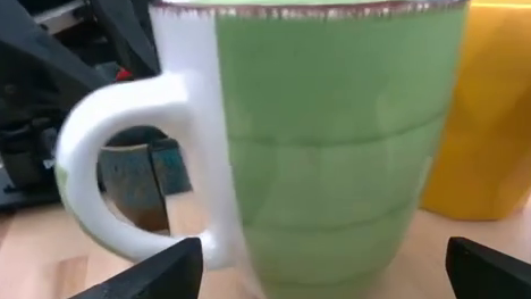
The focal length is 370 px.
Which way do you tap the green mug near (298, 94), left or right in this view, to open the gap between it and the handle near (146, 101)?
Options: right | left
right

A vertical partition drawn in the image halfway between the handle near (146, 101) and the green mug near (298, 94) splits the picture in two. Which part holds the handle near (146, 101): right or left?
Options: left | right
left

